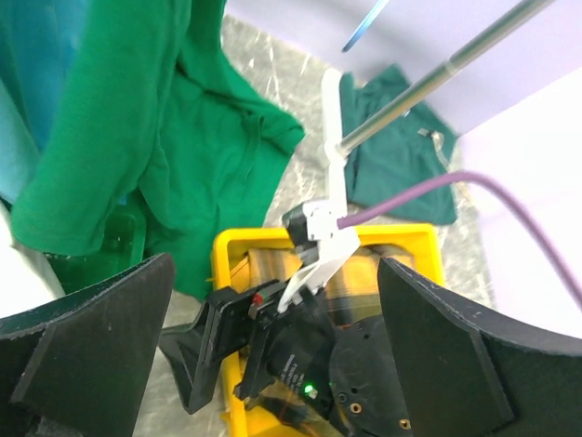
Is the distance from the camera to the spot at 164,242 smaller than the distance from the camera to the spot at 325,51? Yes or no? yes
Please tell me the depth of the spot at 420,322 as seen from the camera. 102mm
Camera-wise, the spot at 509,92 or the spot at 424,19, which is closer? the spot at 424,19
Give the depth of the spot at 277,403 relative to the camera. 391mm
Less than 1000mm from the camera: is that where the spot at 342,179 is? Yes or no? yes
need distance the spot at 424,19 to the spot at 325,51 190mm
